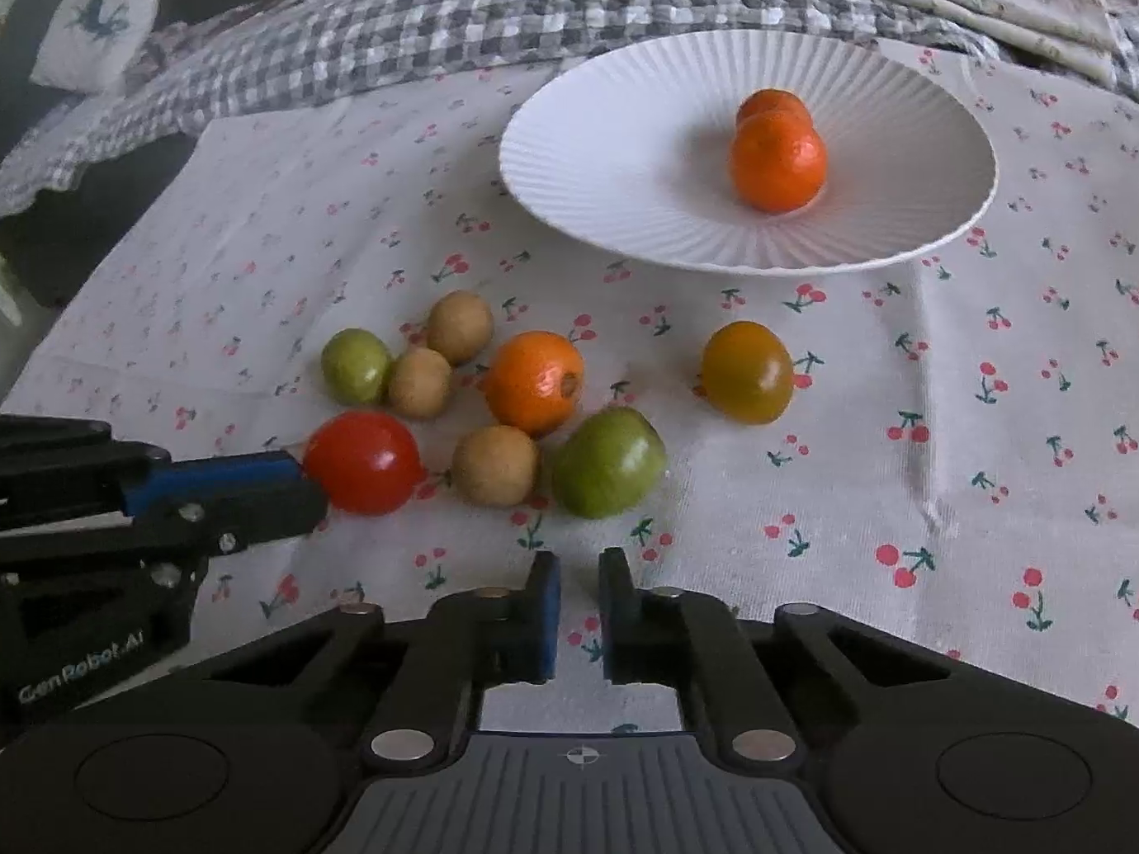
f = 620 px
Figure out whether the green fruit seen at (613, 459) or the white ribbed ceramic bowl is nearer the camera. -> the green fruit
What's the distance to the brighter orange seen at (778, 153) from the camera position? -> The camera is 0.213 metres from the brighter orange seen at (778, 153).
i need the depth for the cherry-print cloth -> 0.158 metres or so.
